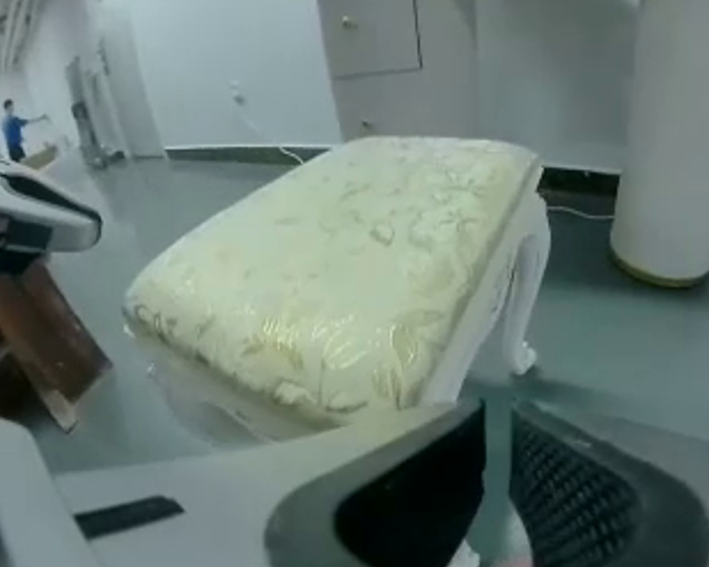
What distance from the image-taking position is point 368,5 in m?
0.574

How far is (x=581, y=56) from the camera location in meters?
0.695

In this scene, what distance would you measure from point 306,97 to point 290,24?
12.68 inches

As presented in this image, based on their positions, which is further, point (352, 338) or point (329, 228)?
point (329, 228)

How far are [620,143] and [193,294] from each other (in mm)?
1109

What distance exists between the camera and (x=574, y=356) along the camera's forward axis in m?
0.541

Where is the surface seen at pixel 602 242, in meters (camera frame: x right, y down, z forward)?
(0.630, -0.094, 0.738)

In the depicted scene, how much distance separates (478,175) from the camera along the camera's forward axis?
266mm

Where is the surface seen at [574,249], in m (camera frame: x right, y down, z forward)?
(0.544, -0.076, 0.751)

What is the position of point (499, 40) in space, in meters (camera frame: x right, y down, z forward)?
(0.377, -0.734, 0.825)

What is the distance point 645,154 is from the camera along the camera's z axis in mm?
454

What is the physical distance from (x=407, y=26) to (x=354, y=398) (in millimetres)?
681

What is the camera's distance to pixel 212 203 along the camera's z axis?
1640 mm

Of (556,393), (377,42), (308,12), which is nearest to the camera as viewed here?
(556,393)

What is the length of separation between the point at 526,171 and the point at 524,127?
84.9cm

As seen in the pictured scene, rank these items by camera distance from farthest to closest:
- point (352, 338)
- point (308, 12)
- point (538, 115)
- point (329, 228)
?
point (308, 12) → point (538, 115) → point (329, 228) → point (352, 338)

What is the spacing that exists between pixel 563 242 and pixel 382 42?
65.8cm

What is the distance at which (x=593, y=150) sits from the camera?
0.840 meters

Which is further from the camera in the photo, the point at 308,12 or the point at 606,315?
the point at 308,12

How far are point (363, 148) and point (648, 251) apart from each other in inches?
25.07

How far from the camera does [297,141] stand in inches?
66.92

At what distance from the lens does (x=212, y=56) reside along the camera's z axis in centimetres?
174.3
